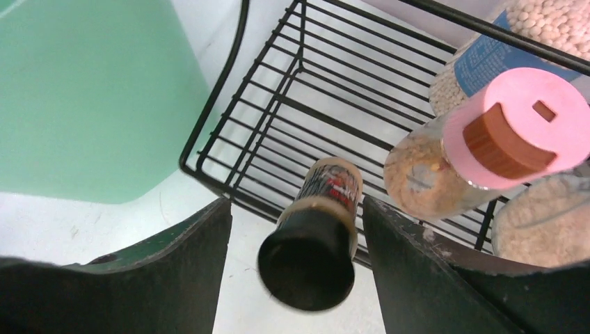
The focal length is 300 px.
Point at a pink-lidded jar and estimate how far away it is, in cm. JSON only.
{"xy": [515, 125], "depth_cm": 11.8}
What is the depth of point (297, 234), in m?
0.117
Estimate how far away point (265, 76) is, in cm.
39.7
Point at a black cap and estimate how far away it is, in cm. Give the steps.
Location: (316, 237)
Opposite edges: (306, 209), (306, 309)
Size in the image = 309 - 209 = 100 px
Actual size ~ 4.1 cm
Depth = focal length * actual size / size in the image = 300 * 4.1 / 100 = 12.3 cm
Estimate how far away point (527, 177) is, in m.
0.123
